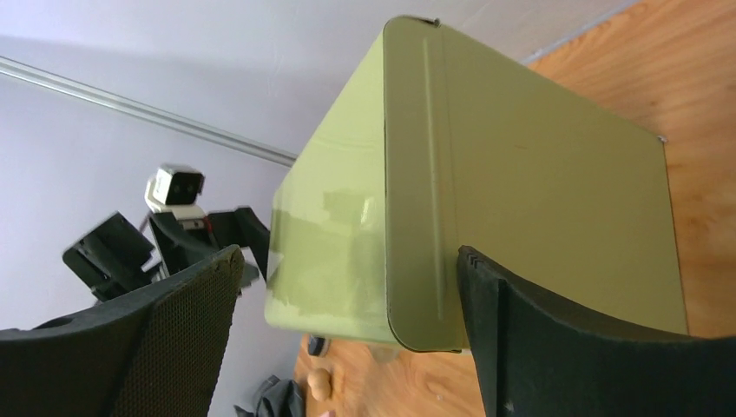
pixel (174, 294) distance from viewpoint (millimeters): 95
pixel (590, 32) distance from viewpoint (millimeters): 325
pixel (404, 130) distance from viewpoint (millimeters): 150
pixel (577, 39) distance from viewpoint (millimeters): 337
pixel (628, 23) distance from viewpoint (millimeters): 291
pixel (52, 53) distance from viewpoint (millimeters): 692
